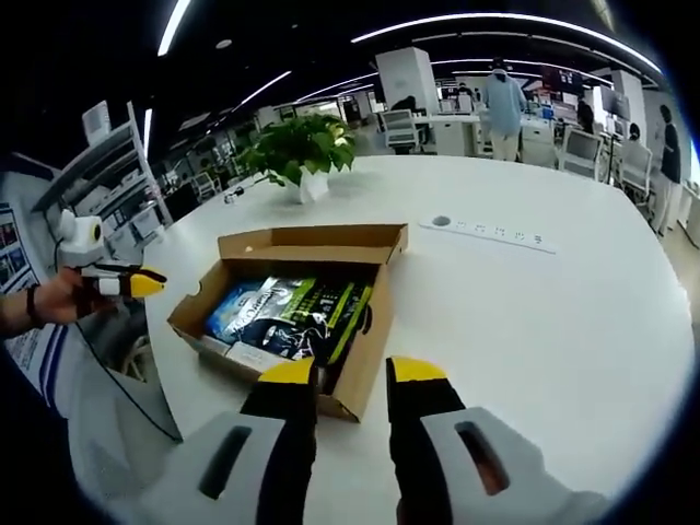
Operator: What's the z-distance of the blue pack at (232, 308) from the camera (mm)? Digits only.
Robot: 336
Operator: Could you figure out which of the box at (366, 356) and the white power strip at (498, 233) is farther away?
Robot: white power strip
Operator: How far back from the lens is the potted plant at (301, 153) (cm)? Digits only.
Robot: 60.3
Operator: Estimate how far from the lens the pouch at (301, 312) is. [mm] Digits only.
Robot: 250
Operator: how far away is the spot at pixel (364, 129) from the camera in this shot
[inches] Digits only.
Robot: 192.2
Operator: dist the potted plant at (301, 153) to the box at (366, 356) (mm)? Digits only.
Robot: 582
